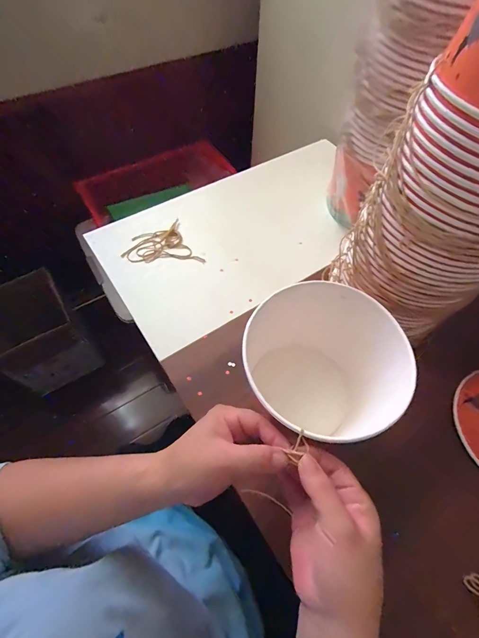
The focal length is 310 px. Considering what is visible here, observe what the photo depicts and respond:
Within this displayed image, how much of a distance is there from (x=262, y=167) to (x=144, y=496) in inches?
24.63

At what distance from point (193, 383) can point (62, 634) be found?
0.812ft

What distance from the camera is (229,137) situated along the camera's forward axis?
110.4 cm

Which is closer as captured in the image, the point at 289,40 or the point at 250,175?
the point at 250,175

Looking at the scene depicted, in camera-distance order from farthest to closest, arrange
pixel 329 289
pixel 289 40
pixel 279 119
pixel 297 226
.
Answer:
pixel 279 119, pixel 289 40, pixel 297 226, pixel 329 289

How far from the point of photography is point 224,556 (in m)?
0.413

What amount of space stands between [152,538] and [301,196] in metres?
0.624

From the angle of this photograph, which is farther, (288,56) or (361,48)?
(288,56)

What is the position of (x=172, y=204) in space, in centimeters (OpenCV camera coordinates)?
(-12.6, -21.6, 58.5)

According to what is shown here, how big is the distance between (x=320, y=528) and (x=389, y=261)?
0.264 meters

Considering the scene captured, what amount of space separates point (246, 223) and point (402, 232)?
0.315 meters

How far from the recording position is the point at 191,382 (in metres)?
0.410

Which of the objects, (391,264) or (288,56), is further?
(288,56)

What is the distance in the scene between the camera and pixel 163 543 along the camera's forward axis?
39.7cm

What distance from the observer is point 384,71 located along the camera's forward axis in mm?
385

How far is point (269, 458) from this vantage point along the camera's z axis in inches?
10.17

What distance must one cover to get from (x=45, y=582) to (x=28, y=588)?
0.043 feet

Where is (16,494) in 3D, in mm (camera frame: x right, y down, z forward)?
(-198, 157, 277)

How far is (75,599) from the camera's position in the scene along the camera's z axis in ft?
0.724

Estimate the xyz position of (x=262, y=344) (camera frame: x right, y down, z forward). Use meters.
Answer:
(0.027, 0.030, 0.358)

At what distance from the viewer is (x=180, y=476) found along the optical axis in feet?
0.850

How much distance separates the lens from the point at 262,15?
2.696ft

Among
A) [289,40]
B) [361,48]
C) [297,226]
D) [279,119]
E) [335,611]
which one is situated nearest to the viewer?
[335,611]
